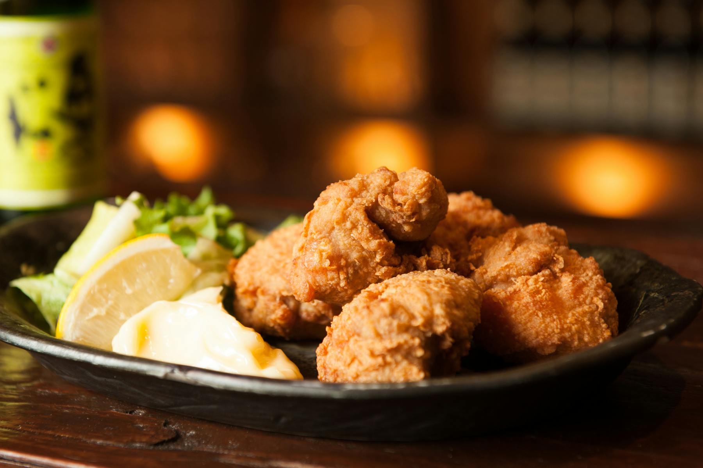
The distance of the mayonnaise dollop near (201, 338) from the fried chicken piece near (401, 330) is about 73 millimeters.
Between the spot at pixel (480, 270) and the lemon wedge near (124, 289), the distance is 123 millimeters.
Measured from the camera, the lemon wedge near (124, 289) is 379 millimeters away.
Measured from the camera, the fried chicken piece near (401, 330) is 311 millimeters away.
The z-distance from the camera to the spot at pixel (565, 299) is 344 millimeters.
The distance from the camera to the mayonnaise dollop near (201, 338) is 350 millimeters.
